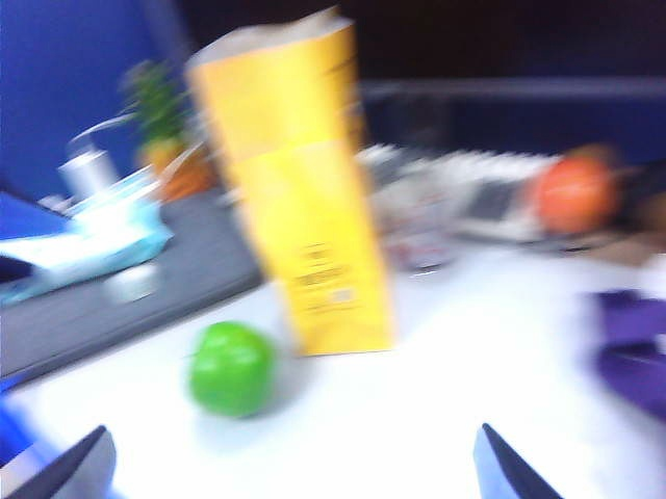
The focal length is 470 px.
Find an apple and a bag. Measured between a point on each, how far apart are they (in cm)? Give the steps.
Apple: at (231, 366), depth ~ 38.0 cm
Bag: at (297, 187), depth ~ 35.9 cm
Gap across the image ~ 15.1 cm
Depth gap = 38.0 - 35.9 = 2.1 cm
Straight-line distance = sqrt(gap across the image**2 + depth gap**2) = sqrt(15.1**2 + 2.1**2) = 15.2 cm
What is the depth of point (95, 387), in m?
0.484
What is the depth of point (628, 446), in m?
0.337
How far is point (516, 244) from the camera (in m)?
0.555
